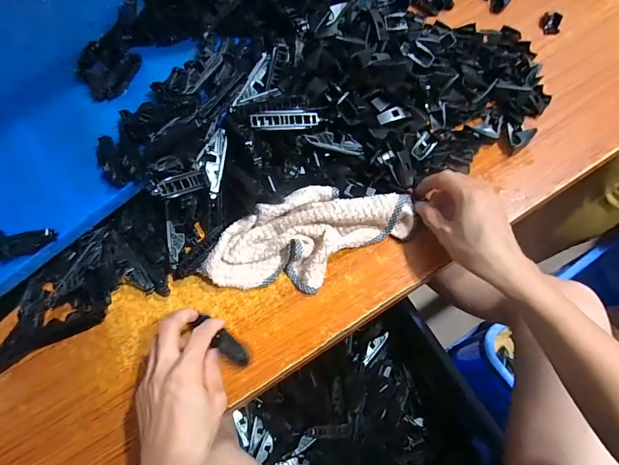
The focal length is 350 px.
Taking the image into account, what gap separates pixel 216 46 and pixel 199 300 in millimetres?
315

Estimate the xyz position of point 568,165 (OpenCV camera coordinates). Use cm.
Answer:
(29.7, -7.7, 39.8)

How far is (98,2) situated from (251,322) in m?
0.520

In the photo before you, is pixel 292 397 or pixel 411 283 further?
pixel 292 397

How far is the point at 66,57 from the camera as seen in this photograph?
1.738 ft

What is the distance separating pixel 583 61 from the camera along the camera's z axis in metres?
0.453

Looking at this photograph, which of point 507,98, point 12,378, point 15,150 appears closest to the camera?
point 12,378

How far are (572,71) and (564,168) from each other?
15.1 cm

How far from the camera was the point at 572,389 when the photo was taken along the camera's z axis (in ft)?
0.987

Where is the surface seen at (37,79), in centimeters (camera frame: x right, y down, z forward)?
(-40.8, -22.9, 52.4)

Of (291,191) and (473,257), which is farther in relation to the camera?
(291,191)

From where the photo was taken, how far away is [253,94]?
0.410 metres

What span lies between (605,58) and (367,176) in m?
0.362

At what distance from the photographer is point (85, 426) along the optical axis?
325 millimetres

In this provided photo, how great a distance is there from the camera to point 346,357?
65.0 cm

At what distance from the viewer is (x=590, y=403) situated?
0.289 meters

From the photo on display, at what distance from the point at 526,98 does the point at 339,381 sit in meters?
0.522

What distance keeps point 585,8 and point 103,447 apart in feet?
2.623

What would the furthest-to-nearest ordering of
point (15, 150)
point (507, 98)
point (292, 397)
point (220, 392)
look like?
point (292, 397), point (15, 150), point (507, 98), point (220, 392)

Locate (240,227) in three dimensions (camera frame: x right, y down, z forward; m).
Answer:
(-0.075, -0.005, 0.380)

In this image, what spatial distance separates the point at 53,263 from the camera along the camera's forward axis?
0.370 m

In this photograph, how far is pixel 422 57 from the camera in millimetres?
411

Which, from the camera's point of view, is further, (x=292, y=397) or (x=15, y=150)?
(x=292, y=397)
